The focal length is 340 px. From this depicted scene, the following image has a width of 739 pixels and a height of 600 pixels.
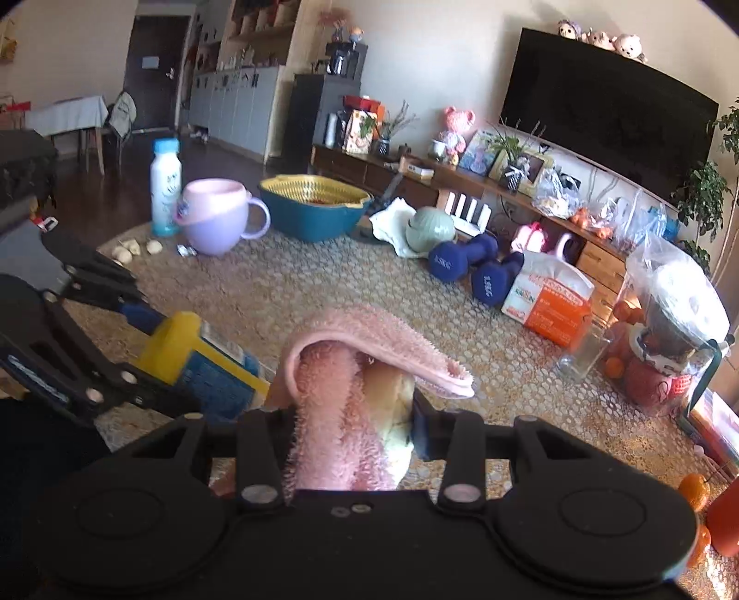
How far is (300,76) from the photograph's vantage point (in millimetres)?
2246

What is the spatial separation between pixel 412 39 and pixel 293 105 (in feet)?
3.64

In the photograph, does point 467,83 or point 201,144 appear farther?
point 201,144

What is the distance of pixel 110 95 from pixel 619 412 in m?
4.97

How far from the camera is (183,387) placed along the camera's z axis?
16.7cm

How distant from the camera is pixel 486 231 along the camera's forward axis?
1.88 metres

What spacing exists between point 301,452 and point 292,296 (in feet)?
1.13

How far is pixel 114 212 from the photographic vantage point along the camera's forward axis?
1690 mm

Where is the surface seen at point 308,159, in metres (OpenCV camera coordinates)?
(-0.425, -1.224, 2.472)

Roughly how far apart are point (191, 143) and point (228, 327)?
4258 mm

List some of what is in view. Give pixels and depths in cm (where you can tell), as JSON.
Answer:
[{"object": "cloth", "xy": [351, 369], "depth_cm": 11.2}, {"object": "lilac jug", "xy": [217, 222], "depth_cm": 41.6}, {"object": "bagged blender", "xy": [670, 333]}, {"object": "white bottle", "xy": [164, 185], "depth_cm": 43.7}]

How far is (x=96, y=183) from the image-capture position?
2.10 metres

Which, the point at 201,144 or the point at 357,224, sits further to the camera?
the point at 201,144

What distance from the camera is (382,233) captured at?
0.58 metres

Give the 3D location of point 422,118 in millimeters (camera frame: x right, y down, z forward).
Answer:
(407, -1359, 2069)

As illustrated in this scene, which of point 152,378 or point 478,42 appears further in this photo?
point 478,42

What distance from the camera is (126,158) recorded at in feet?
8.90

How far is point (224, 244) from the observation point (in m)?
0.45
